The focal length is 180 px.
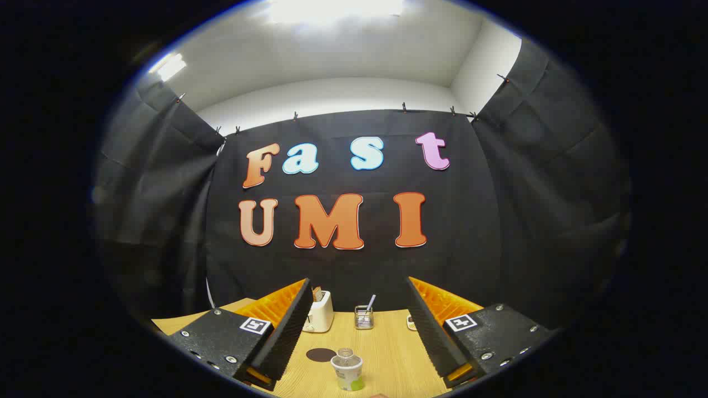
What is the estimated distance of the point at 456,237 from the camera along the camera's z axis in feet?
2.502

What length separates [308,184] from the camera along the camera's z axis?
951mm

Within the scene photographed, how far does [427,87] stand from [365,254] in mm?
2315

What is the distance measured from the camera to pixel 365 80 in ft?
5.980

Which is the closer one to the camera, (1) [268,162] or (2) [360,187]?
(2) [360,187]

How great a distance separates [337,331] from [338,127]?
4.054ft

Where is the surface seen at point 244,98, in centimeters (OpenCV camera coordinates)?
(-167.2, -177.8, 198.4)

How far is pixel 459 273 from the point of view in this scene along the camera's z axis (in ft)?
2.304

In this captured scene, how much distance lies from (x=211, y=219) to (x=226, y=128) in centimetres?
155.3

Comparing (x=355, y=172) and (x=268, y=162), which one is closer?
(x=355, y=172)

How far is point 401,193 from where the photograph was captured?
864 mm

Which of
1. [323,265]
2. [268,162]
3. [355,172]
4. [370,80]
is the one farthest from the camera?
[370,80]

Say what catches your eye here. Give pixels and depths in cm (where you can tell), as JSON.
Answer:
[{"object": "wooden tabletop", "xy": [386, 344]}, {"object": "clear bottle", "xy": [345, 353]}, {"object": "toaster", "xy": [320, 311], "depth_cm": 50.7}, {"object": "dark round coaster", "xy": [321, 354]}]

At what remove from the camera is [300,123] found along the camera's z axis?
117.8 centimetres

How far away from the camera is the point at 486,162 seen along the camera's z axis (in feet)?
2.852

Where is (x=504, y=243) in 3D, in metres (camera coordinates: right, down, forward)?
(0.786, 0.255, 0.686)

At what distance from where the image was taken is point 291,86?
190.8 cm

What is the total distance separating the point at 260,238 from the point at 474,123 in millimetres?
1627
